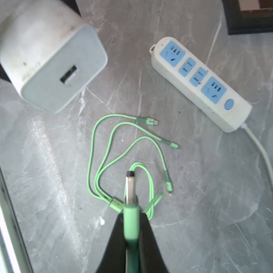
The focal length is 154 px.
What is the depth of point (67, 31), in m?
0.083
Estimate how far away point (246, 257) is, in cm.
25.7
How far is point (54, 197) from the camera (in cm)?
25.3
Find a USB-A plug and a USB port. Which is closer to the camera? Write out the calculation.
USB-A plug: pixel (130, 188), depth ≈ 7.4 cm
USB port: pixel (69, 74), depth ≈ 9.5 cm
Depths: 7.4 < 9.5
Closer to the camera: USB-A plug
